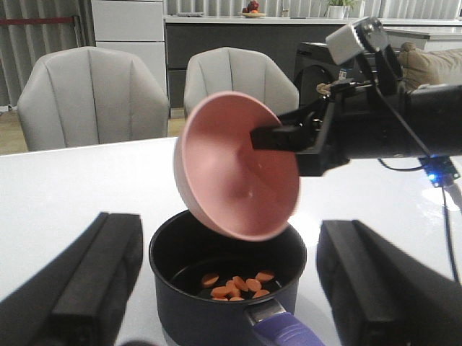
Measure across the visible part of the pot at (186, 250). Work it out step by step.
Physical size ≈ 13.8 cm
Edges: (154, 278), (298, 278)
Size in the image = 298 - 154 = 144 px
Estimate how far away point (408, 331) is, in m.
0.076
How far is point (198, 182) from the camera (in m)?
0.320
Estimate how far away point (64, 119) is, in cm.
117.0
